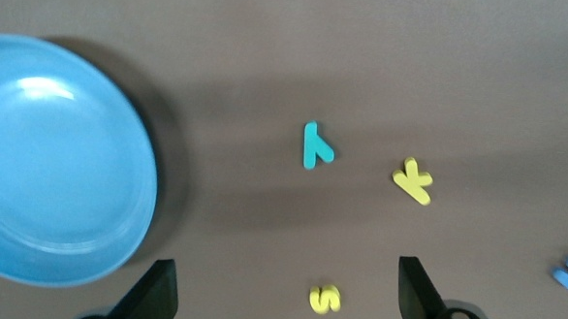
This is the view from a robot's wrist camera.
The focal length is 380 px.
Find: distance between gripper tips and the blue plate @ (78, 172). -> 22.5 centimetres.
